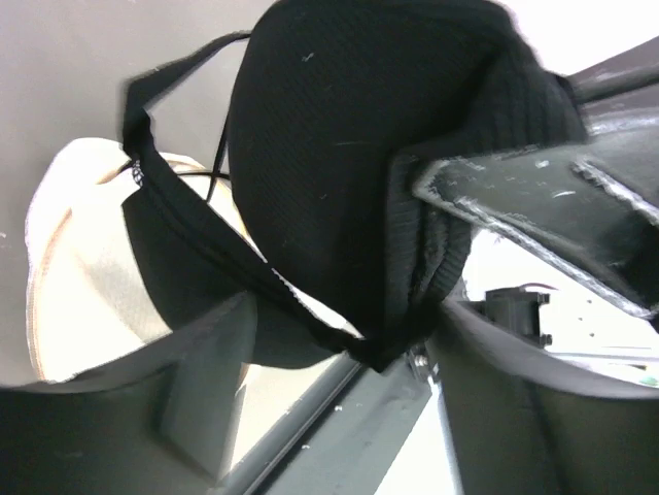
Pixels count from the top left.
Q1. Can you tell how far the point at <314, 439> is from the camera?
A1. Around 15.1 in.

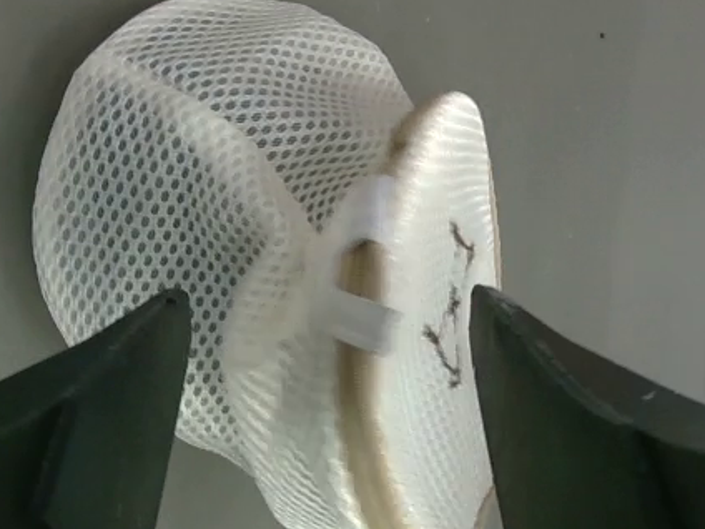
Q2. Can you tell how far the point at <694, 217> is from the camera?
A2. Around 23.9 in.

